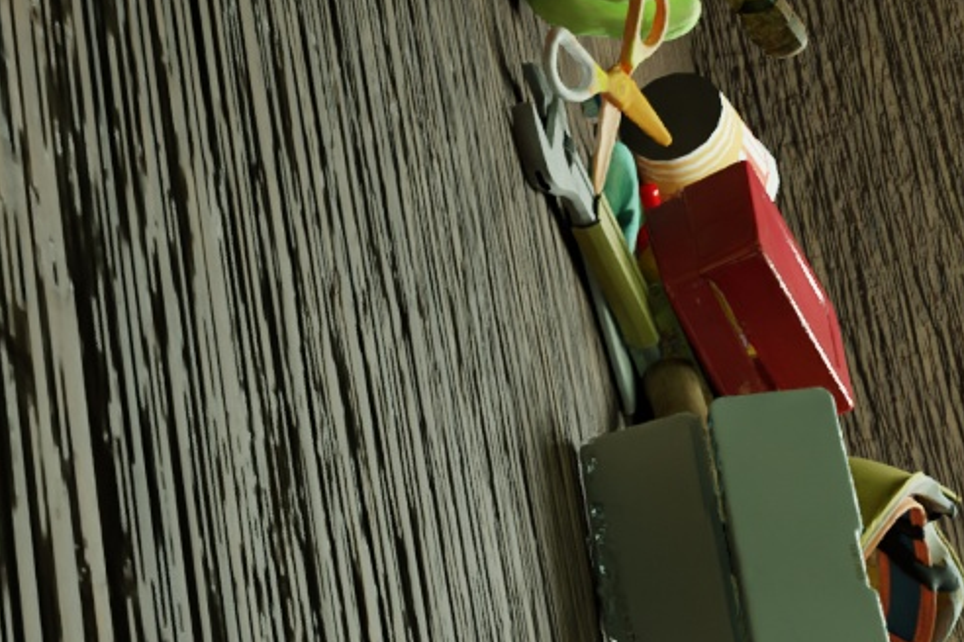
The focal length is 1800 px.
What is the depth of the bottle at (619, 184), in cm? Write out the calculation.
Edges: (616, 140), (625, 238)
Physical size ≈ 7.0 cm
Apparent size = sqrt((625 - 616)^2 + (238 - 140)^2) = 98 px
Distance = focal length * physical size / apparent size = 1800 * 7.0 / 98 = 128.6 cm
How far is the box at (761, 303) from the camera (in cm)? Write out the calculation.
Edges: (709, 175), (840, 414)
Physical size ≈ 18.3 cm
Apparent size = sqrt((840 - 709)^2 + (414 - 175)^2) = 273 px
Distance = focal length * physical size / apparent size = 1800 * 18.3 / 273 = 120.7 cm
